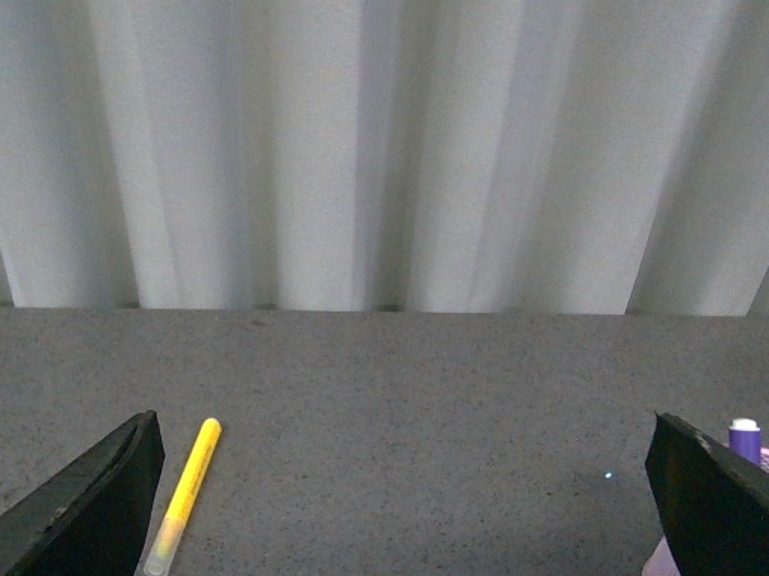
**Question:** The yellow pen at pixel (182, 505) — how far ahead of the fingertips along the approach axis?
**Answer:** Roughly 8.2 inches.

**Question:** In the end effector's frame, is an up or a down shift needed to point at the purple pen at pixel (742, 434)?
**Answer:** To aim directly at the purple pen at pixel (742, 434), the end effector must shift, in its own frame, down.

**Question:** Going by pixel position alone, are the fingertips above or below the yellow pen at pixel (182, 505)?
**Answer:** In the image, the fingertips are above the yellow pen at pixel (182, 505).

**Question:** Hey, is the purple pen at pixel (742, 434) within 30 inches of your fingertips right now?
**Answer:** Yes

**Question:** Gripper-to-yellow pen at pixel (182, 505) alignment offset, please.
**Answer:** Translate 4.6 inches to the left and 9.7 inches down.

